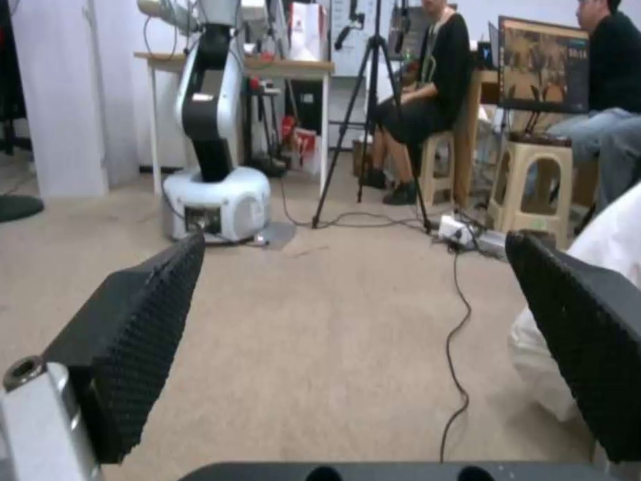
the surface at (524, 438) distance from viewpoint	765 mm.
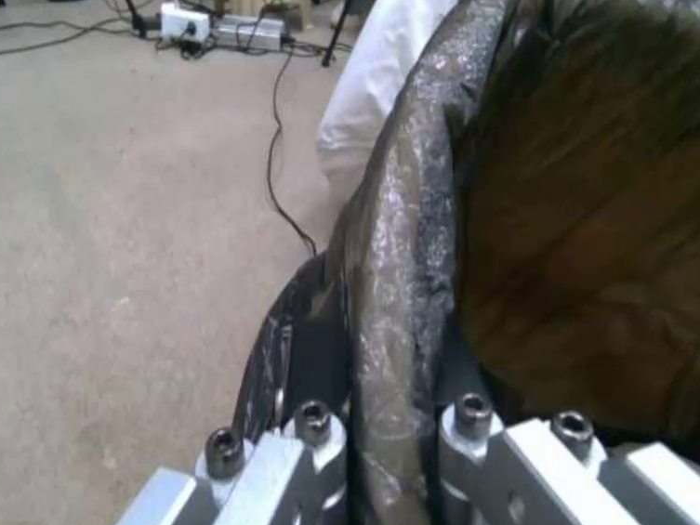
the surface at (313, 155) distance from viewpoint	1190 mm.
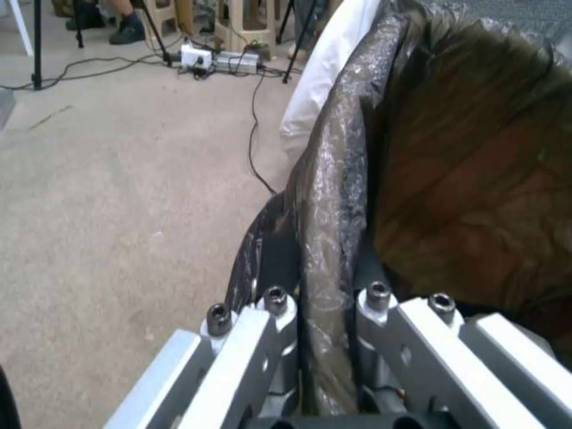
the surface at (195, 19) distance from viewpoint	2382 mm.
